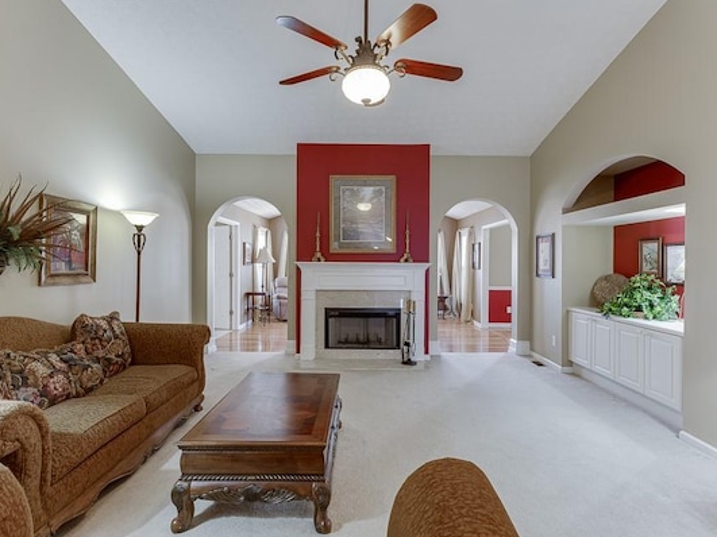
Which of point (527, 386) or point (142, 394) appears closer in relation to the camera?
point (142, 394)

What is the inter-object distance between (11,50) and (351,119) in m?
3.29

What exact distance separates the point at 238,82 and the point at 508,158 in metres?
3.81

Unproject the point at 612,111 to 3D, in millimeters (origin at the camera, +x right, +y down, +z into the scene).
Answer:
(2541, -1578, 4060)

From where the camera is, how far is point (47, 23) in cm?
315

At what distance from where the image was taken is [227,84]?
4.46m

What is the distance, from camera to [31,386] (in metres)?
2.41

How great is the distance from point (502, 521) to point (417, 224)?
5.03 metres

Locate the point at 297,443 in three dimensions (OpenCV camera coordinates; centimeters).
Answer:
(-30, 86, 204)

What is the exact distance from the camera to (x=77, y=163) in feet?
11.5

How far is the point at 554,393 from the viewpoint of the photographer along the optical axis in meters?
4.25

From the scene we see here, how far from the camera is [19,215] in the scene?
8.86 ft

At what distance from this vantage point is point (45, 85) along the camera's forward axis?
10.2ft

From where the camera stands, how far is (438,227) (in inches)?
233

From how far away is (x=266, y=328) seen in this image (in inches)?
328

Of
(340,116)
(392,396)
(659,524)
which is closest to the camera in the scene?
(659,524)

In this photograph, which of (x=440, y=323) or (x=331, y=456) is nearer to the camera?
(x=331, y=456)

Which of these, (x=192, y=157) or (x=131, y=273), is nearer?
(x=131, y=273)

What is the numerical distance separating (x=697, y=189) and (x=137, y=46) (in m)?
4.96

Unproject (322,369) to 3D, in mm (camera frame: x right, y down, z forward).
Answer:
(-454, 1252, 5136)

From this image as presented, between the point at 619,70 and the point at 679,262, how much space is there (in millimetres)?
1998

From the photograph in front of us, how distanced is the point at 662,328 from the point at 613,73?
252cm

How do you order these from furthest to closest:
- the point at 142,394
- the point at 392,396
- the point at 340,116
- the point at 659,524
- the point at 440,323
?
the point at 440,323 → the point at 340,116 → the point at 392,396 → the point at 142,394 → the point at 659,524
